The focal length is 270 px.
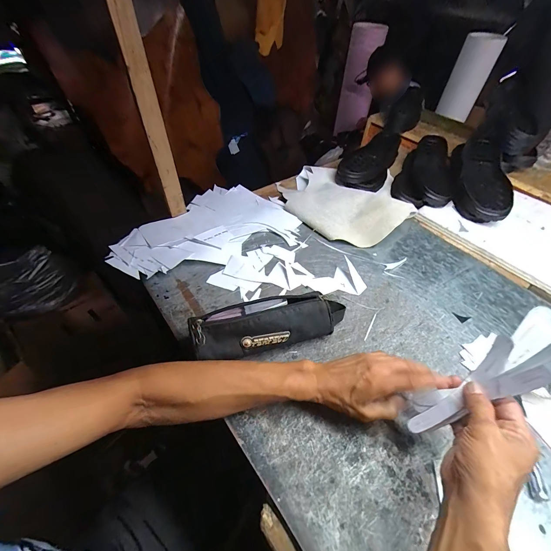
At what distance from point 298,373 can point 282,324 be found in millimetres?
74

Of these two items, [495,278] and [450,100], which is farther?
[450,100]

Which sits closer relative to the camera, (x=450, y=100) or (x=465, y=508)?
(x=465, y=508)

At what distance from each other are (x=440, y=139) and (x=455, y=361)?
68.2 cm

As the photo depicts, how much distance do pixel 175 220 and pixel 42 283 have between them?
81.5 centimetres

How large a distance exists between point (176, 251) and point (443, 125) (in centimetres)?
112.1

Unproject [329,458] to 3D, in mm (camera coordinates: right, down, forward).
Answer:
(68, 231, 345)

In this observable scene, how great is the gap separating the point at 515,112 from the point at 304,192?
0.636 meters

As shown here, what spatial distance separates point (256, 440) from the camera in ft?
1.149

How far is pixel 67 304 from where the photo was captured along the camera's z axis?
1.194m

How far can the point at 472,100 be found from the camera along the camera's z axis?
1.953m

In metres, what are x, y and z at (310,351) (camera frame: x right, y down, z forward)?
(0.057, 0.123, 0.443)

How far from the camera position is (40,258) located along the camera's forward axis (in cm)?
104.0

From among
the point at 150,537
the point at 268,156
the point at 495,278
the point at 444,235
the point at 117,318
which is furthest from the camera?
the point at 268,156

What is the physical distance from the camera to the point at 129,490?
1.492 ft

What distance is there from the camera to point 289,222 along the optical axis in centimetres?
64.6

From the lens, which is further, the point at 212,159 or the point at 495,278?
the point at 212,159

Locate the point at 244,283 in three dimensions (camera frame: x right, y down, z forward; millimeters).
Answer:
(-60, 16, 526)

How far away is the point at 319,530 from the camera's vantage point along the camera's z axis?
0.969 ft

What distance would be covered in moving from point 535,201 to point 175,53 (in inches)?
50.04

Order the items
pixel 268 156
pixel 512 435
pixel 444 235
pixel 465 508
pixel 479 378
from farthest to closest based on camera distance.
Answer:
pixel 268 156
pixel 444 235
pixel 479 378
pixel 512 435
pixel 465 508

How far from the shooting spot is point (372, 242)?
2.020 ft

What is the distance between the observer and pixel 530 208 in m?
0.732
